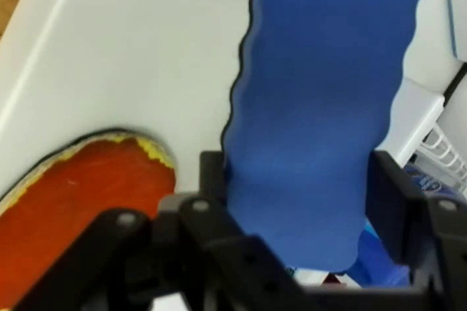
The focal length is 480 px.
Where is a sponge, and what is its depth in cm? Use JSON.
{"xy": [324, 66], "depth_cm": 15.5}
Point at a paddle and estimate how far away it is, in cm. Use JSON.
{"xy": [62, 211], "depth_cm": 31.1}
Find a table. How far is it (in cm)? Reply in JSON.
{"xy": [154, 60], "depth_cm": 31.5}
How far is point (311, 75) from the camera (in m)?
0.156
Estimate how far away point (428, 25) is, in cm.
57.8
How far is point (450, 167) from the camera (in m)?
0.539
